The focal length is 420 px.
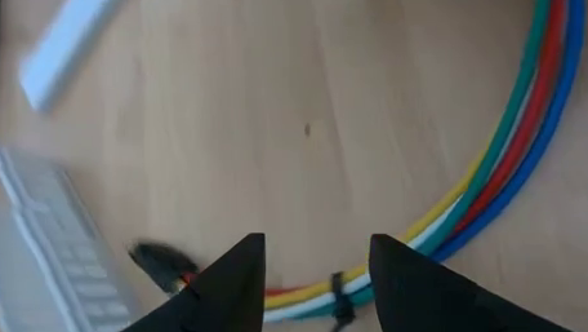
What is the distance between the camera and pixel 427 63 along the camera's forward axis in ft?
0.593

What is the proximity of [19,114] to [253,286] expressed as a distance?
1.208ft

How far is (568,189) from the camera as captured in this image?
14.3 cm

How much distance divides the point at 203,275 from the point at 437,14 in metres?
0.158

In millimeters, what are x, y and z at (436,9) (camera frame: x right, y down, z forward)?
(62, -68, 185)

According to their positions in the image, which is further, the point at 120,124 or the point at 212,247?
the point at 120,124

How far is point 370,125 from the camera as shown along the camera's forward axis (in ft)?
0.614

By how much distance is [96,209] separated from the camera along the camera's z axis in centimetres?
27.6

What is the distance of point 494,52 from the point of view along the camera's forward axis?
0.168 meters

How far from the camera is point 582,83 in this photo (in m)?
0.150

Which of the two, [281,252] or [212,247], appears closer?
[281,252]

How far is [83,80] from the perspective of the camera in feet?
1.042

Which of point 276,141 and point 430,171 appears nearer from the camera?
point 430,171

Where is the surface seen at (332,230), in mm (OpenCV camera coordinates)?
(17, 28, 184)

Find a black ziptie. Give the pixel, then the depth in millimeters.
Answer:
[343, 295], 171 millimeters

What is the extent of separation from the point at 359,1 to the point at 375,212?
0.343 ft

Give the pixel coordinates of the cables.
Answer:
(520, 138)

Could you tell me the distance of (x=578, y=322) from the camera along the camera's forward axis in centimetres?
13.2

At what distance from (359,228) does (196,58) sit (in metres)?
0.151
